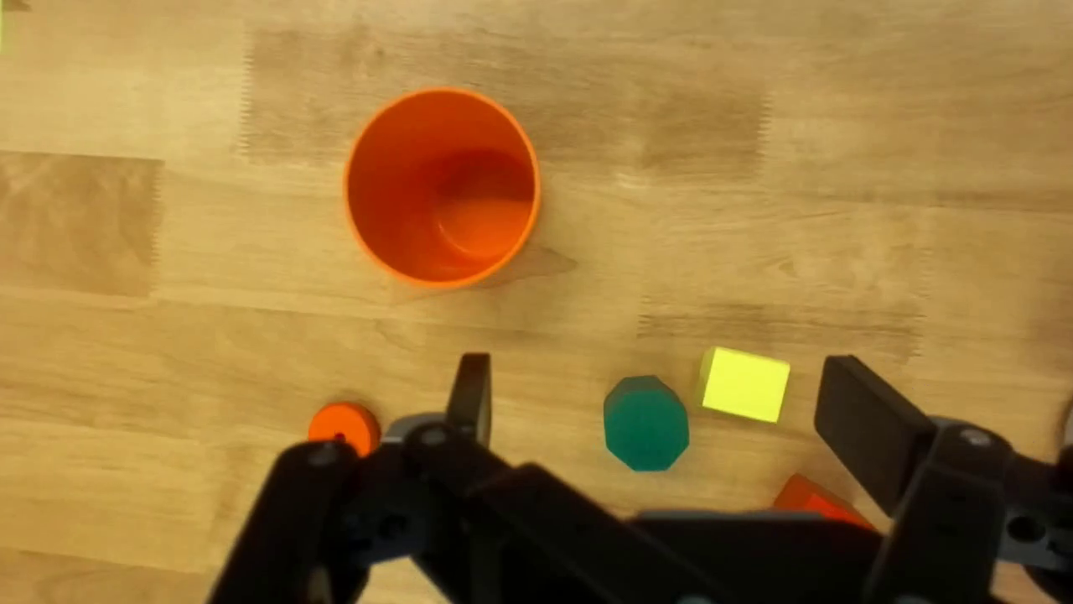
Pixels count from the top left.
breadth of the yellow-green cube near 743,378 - 3.7cm
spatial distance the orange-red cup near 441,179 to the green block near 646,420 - 15.7cm
